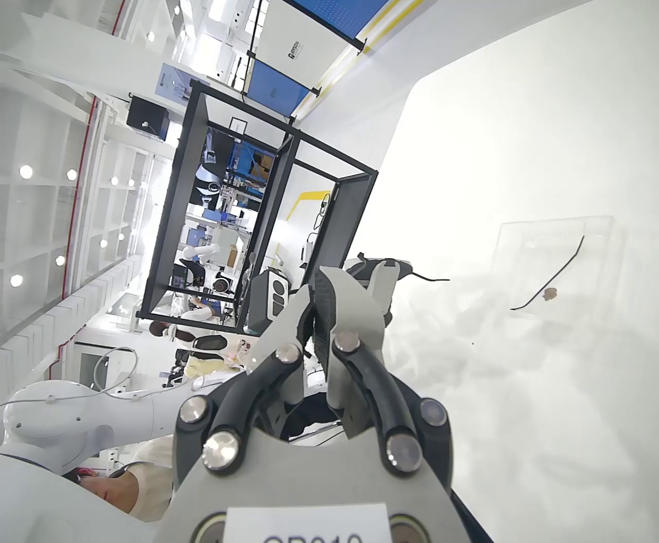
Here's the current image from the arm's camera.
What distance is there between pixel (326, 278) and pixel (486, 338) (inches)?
Around 10.8 inches, point to point.
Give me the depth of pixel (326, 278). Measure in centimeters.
Estimated at 11.0 centimeters.
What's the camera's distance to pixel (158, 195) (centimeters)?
About 428.5 centimeters.
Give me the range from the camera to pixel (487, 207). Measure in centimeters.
Around 32.7 centimeters.
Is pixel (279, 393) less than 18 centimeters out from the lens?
yes
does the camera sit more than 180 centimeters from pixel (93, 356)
yes
